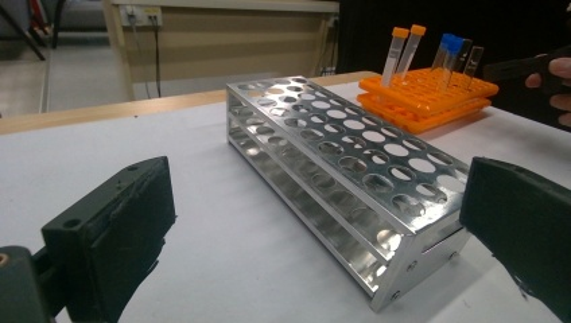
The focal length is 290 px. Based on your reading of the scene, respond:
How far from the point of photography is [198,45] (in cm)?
152.0

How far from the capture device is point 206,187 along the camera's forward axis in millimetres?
282

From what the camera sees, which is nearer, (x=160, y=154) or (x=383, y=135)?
(x=383, y=135)

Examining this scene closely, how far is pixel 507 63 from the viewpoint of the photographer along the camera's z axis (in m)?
0.403

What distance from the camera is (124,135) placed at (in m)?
0.348

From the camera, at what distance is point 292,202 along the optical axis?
0.256 metres

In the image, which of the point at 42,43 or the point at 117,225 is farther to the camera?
the point at 42,43

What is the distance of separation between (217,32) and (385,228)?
158.3 centimetres

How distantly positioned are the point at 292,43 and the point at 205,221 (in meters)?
1.752

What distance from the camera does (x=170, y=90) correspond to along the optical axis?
5.834 feet

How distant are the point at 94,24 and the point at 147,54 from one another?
2.248 meters

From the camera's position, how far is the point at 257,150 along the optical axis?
31.4 centimetres

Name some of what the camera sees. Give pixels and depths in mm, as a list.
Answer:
- wall socket [144, 15]: 1313 mm

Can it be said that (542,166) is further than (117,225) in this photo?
Yes

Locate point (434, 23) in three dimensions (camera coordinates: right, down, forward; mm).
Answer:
(608, -564, 1182)

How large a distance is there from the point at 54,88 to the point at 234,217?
8.242 ft

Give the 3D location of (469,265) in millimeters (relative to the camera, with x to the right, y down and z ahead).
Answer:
(148, 84, 233)

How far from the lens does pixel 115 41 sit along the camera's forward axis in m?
1.463
